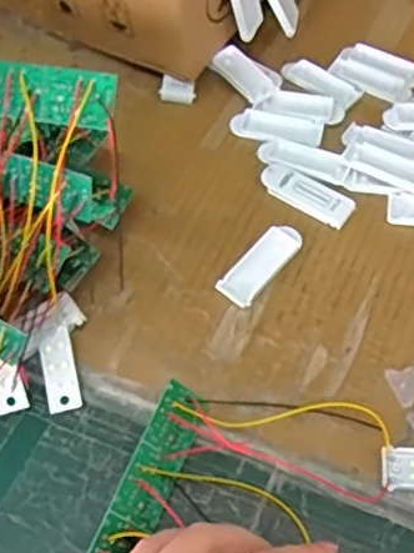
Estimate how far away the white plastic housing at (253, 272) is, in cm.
41.3
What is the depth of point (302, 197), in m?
0.432
